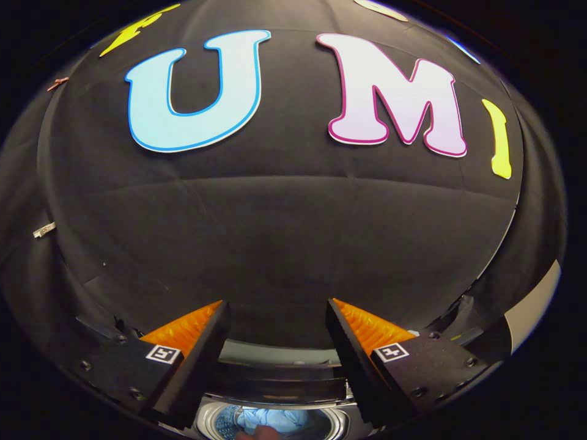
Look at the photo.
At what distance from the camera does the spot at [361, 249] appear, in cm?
Roughly 42.5 cm.
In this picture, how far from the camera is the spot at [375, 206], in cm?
The spot at [375, 206] sits about 38.1 cm away.
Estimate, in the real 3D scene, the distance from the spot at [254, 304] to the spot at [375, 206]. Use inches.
Straight line: 16.4 in.
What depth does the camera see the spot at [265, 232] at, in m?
The spot at [265, 232] sits about 0.395 m away.
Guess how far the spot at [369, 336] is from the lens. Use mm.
Somewhere near 90 mm.
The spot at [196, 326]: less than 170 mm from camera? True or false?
true
